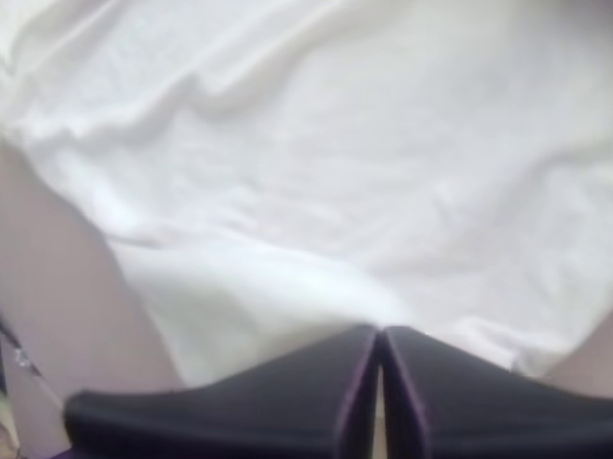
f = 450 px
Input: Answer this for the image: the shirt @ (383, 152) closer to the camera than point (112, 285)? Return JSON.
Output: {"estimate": true}
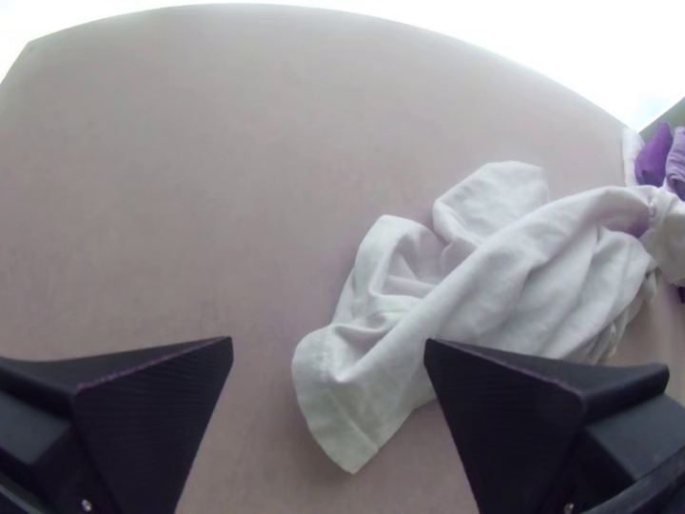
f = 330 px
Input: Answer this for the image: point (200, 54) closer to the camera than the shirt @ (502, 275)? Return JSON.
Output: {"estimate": false}
